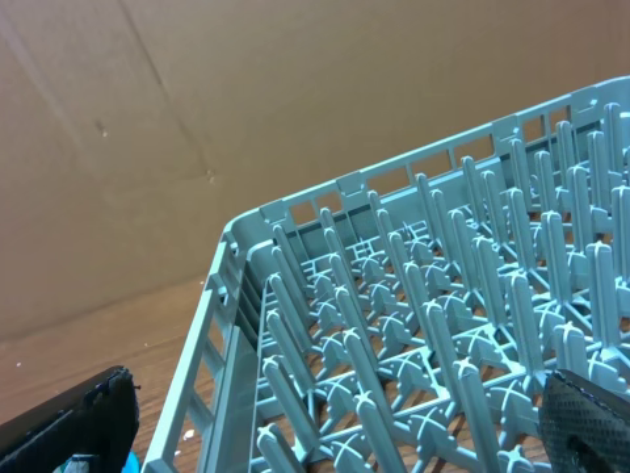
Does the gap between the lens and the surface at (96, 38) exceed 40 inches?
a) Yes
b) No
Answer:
b
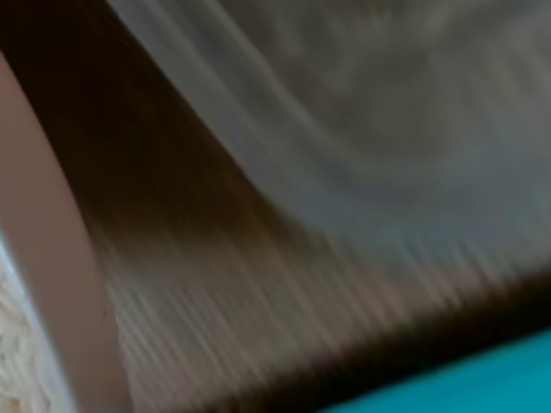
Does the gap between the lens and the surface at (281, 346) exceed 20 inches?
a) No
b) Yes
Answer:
a
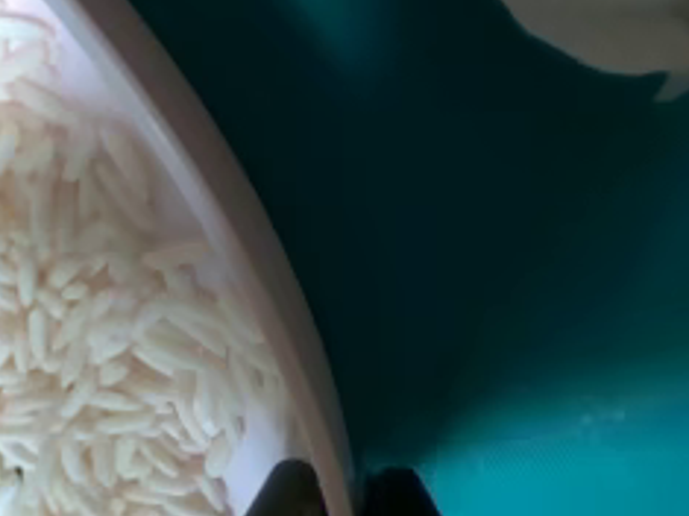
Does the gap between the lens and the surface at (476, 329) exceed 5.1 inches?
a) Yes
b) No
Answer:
b
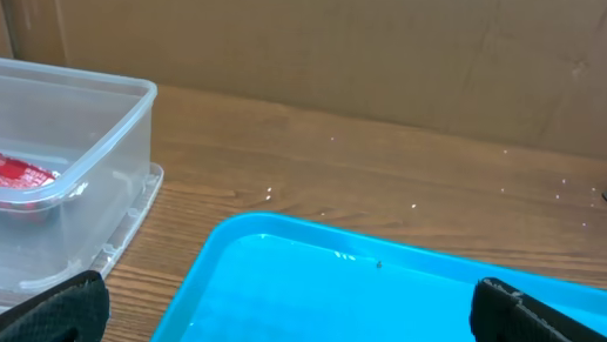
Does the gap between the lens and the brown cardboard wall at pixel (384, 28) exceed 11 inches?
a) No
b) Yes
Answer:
b
